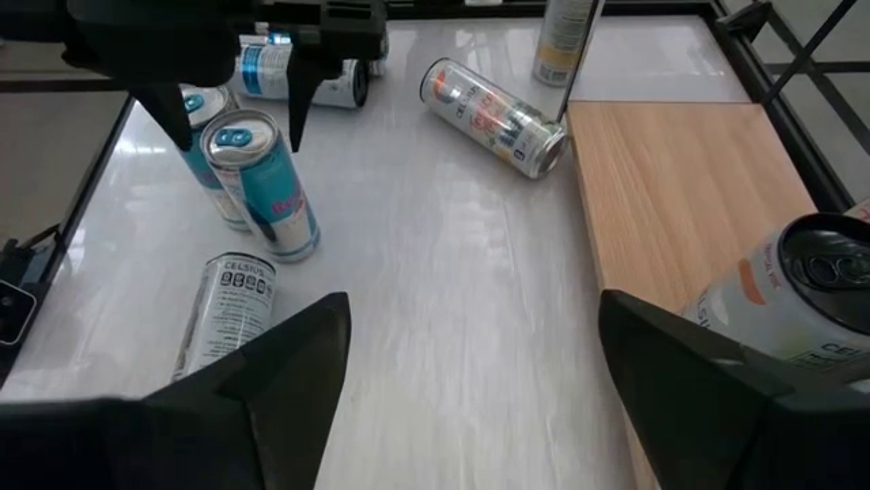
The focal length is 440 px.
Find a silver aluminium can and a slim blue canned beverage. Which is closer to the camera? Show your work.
Silver aluminium can: pixel (558, 31), depth: about 46.2 cm
Slim blue canned beverage: pixel (210, 102), depth: about 31.5 cm
Comparison: 31.5 < 46.2
Closer: slim blue canned beverage
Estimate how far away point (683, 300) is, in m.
0.330
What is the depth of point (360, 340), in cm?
36.3
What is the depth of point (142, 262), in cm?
40.1
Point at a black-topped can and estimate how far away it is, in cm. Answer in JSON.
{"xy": [786, 305], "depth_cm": 17.2}
